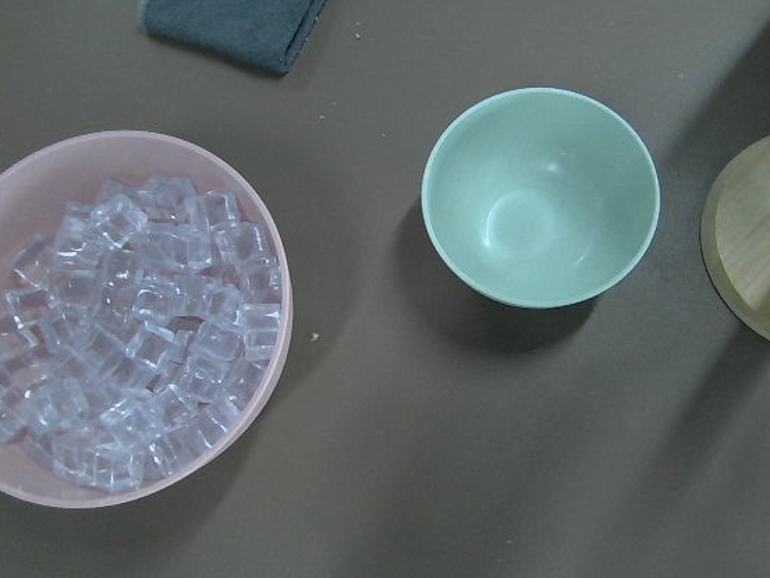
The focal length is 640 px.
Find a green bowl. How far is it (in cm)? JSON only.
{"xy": [542, 197], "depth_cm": 41.9}
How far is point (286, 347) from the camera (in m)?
0.346
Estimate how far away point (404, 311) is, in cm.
41.8
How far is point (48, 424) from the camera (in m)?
0.342
